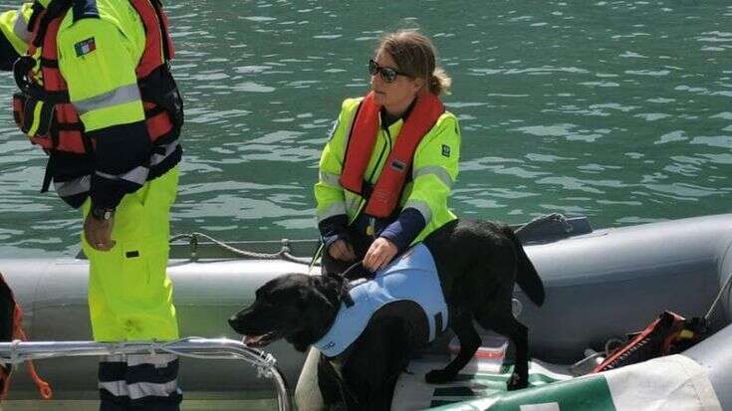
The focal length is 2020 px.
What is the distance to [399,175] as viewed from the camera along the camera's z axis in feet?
23.0

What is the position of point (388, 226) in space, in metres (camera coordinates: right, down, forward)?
(0.08, 0.07, 6.71)

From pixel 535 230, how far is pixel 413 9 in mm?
17706

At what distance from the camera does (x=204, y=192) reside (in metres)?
13.2

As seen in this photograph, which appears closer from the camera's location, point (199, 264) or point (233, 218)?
point (199, 264)

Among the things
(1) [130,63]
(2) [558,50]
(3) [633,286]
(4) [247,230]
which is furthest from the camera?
(2) [558,50]

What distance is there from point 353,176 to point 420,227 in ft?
1.79

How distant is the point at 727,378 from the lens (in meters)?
5.76

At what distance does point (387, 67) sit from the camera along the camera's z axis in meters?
6.85

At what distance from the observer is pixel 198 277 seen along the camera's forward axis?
789 centimetres

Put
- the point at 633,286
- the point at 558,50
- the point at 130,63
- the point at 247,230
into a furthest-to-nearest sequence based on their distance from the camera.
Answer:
the point at 558,50, the point at 247,230, the point at 633,286, the point at 130,63

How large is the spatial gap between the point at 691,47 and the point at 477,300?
44.4 ft

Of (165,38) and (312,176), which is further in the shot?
(312,176)

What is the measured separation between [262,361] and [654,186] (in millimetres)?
7739

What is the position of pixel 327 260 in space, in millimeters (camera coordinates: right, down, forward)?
(-140, 197, 7266)

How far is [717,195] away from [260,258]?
5011mm

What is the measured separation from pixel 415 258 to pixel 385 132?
2.29 feet

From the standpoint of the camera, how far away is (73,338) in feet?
25.7

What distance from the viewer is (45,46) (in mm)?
5836

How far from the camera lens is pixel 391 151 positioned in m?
7.07

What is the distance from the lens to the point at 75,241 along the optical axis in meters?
11.9

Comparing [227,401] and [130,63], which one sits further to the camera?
[227,401]

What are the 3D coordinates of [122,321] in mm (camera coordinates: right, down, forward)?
(-747, 357, 6184)
